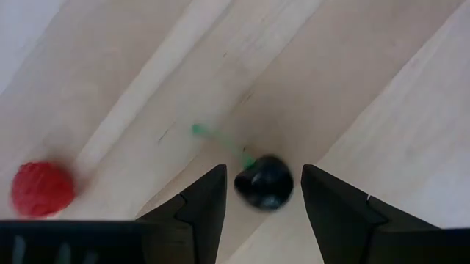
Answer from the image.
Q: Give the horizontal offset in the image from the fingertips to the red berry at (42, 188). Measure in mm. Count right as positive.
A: -95
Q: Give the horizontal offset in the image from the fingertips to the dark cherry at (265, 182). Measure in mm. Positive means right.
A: 2
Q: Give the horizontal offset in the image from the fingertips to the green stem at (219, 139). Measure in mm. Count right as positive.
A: -18
